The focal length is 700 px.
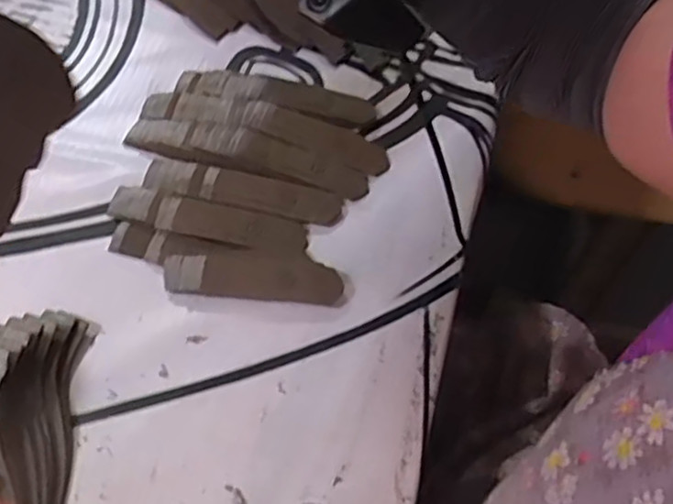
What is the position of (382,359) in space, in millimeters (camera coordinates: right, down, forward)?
(32, 74, 483)

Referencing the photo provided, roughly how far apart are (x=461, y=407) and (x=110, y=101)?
0.417 metres

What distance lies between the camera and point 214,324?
0.494 m

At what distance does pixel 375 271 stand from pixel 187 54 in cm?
28.0

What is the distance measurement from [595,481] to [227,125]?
0.379 meters

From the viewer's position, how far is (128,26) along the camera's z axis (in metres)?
0.659

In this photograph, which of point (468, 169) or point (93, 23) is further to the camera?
point (93, 23)

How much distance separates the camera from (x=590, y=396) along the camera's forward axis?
1.142 feet

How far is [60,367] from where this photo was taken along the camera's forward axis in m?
0.464

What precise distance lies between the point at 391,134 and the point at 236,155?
0.133 m

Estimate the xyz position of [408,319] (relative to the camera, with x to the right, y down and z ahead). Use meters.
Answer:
(0.051, 0.048, 0.498)

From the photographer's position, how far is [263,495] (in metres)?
0.435

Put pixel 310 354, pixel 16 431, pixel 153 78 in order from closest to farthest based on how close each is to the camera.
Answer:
1. pixel 16 431
2. pixel 310 354
3. pixel 153 78

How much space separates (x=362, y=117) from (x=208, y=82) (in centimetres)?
13.6

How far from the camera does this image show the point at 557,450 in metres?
0.341

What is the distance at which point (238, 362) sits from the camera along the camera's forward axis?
481 mm

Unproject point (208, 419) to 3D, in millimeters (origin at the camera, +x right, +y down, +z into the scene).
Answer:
(-84, 109, 457)

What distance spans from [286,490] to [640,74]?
1.017 ft

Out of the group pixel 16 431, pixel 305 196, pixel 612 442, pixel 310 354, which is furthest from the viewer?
pixel 305 196

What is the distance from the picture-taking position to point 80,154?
0.586 meters

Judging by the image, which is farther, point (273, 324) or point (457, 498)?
point (457, 498)

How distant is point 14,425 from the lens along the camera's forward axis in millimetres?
424

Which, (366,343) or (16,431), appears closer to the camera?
(16,431)
